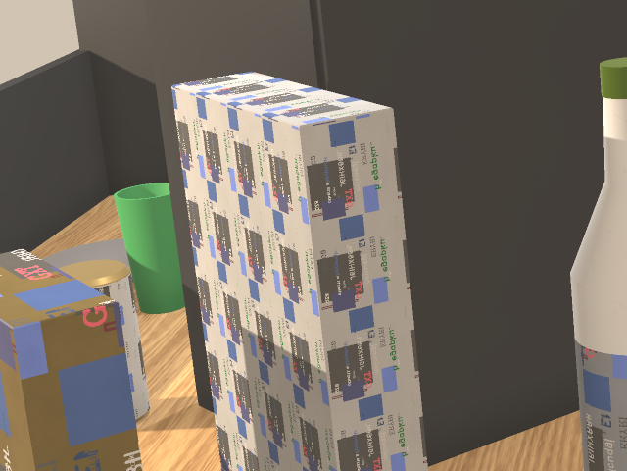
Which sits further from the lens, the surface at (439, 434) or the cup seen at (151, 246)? the cup seen at (151, 246)
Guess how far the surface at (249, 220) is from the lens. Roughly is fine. 0.95 m
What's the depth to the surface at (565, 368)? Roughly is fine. 1.19 m
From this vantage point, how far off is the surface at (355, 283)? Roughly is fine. 0.88 m
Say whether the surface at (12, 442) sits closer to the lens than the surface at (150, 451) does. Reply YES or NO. YES
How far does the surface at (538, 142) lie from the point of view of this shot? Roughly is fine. 1.14 m
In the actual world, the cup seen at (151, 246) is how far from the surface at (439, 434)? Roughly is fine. 0.48 m
